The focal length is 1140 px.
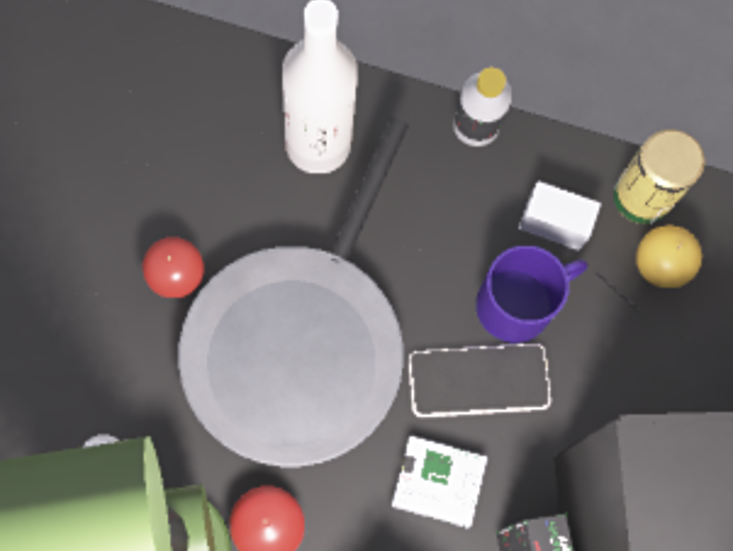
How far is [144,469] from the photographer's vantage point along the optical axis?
2.149 feet

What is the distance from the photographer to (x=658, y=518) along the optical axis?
975mm

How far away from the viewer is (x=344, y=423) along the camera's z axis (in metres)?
1.24

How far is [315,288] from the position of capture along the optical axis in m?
1.28

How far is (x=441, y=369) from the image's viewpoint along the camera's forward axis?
49.48 inches

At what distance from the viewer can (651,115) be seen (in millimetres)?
2063

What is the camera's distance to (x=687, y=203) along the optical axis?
4.376 feet

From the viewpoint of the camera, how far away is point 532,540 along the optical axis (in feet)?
3.44

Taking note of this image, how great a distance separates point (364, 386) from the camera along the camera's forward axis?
1251 millimetres
